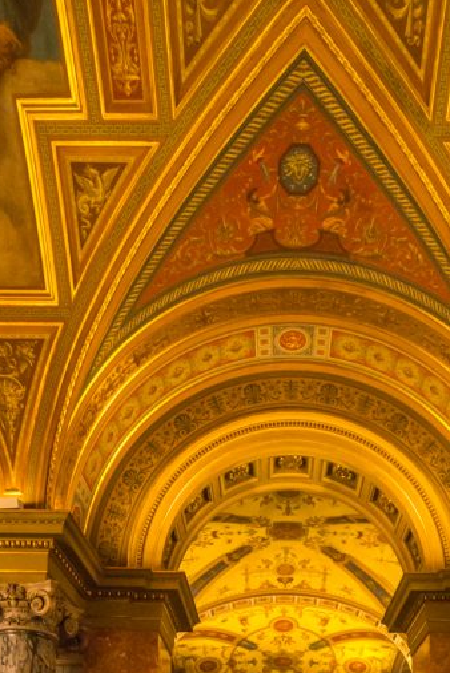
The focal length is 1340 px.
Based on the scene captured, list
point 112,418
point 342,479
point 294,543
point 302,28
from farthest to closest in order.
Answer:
point 294,543 > point 342,479 > point 112,418 > point 302,28

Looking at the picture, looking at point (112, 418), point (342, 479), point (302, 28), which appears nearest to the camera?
point (302, 28)

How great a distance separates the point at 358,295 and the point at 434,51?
3038mm

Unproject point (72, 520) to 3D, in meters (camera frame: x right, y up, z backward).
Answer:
(-1.41, -1.70, -12.40)

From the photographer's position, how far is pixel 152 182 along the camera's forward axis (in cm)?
1146

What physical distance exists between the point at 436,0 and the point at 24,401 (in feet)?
17.1

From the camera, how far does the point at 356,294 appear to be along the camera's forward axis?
12.9m

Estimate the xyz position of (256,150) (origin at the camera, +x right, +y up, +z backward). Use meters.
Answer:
(0.27, 1.56, -11.49)

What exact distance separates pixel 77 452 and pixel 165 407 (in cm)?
154

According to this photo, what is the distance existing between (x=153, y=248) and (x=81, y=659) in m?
4.44

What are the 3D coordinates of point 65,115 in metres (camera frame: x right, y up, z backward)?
(-1.25, 1.74, -10.92)

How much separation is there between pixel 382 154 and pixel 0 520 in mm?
4689

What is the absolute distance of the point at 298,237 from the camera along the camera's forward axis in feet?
40.6

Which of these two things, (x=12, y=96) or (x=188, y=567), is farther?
(x=188, y=567)

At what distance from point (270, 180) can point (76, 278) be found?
1.91 m

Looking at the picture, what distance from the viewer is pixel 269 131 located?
1136cm

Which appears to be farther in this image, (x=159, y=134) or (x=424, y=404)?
(x=424, y=404)

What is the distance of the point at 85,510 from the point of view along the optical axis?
14.0 meters

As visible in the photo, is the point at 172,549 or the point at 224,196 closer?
the point at 224,196

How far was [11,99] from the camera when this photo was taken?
427 inches

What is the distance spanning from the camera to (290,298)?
525 inches

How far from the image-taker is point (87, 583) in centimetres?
1375

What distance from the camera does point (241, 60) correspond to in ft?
35.1
